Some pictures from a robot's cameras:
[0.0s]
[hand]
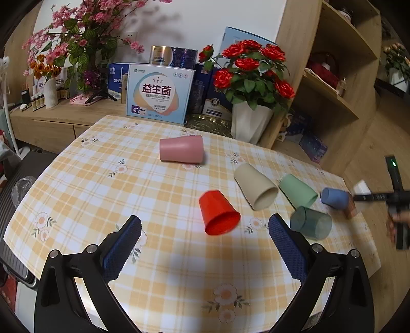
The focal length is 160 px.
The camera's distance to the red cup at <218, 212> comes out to 241 millimeters.
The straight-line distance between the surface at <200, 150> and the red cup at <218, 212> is 179 millimeters.
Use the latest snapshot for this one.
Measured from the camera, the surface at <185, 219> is 284 millimeters away.
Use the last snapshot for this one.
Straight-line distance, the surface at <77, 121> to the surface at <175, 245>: 710 millimeters.
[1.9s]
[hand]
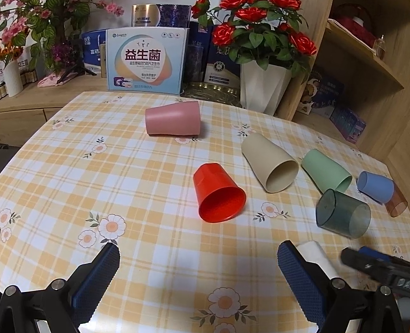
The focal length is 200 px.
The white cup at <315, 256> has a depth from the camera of 201 millimeters.
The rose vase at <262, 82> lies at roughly 519 millimeters from the camera.
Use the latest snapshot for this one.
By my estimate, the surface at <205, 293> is 190 millimeters from the camera.
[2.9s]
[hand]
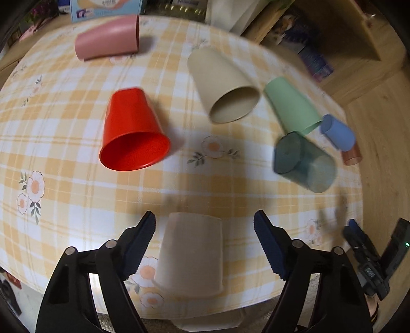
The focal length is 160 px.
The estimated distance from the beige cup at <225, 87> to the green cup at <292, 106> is 133 millimeters.
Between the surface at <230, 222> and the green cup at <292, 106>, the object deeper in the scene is the green cup at <292, 106>.
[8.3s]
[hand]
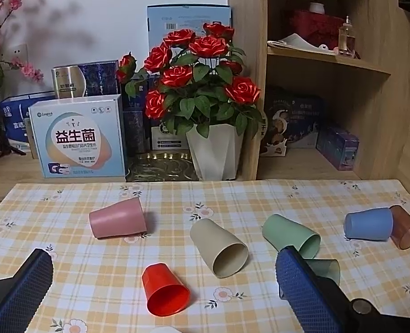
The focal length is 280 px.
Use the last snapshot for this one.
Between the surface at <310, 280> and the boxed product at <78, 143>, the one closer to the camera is the surface at <310, 280>.
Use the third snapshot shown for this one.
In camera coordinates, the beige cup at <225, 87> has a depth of 146 millimeters.
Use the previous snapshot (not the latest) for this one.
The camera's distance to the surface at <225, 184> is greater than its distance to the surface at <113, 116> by 76 millimeters.
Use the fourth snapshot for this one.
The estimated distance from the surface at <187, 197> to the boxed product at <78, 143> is 355 millimeters.
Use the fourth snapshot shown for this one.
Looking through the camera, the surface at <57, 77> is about 746 millimeters away.
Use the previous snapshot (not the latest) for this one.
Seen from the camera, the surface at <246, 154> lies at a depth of 208 millimeters.
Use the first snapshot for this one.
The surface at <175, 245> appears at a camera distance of 239 millimeters.
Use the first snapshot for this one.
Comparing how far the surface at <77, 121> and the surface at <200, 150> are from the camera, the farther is the surface at <77, 121>.
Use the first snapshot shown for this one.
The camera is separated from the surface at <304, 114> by 752 millimeters.
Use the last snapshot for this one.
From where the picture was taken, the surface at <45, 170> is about 761 millimeters away.
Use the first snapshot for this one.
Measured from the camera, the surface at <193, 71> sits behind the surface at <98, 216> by 278 millimeters.
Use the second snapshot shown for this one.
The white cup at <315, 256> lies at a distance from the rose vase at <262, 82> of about 478 millimeters.
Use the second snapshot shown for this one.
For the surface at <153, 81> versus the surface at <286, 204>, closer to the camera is the surface at <286, 204>.
